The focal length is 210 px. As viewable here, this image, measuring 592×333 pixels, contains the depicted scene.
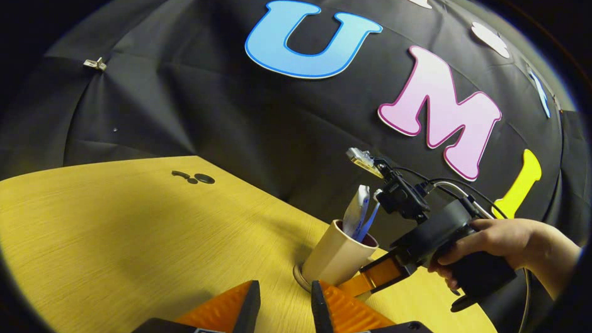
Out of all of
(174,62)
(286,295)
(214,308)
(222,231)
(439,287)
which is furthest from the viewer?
(174,62)

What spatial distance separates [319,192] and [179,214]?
365 millimetres

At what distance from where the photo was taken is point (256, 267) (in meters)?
0.227

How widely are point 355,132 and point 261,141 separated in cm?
24.3

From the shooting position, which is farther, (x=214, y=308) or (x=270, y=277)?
(x=270, y=277)

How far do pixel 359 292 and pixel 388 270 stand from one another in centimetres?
5.3

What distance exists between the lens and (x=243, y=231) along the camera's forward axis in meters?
0.303

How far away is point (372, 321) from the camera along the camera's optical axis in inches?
2.80

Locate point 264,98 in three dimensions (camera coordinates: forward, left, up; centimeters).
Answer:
(48.4, 7.7, 19.9)

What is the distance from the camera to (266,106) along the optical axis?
49.1 centimetres

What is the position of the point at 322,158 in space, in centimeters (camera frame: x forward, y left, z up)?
(50.4, -6.5, 2.4)

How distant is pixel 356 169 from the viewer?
1.608ft

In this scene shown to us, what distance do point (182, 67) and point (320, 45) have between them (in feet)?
1.315

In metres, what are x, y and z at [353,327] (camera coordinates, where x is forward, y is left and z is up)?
(0.068, -0.031, -0.092)

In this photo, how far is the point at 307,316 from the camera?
6.56 inches

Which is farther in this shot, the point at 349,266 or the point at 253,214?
the point at 253,214

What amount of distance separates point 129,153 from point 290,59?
56.1 centimetres

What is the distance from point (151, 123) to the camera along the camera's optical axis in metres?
0.491

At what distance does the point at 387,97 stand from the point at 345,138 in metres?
0.162

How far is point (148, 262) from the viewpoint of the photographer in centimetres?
14.4

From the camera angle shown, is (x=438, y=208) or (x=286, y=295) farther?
(x=438, y=208)

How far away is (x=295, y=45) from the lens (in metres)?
0.432

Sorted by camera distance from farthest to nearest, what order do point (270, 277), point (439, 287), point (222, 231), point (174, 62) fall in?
point (174, 62) → point (439, 287) → point (222, 231) → point (270, 277)
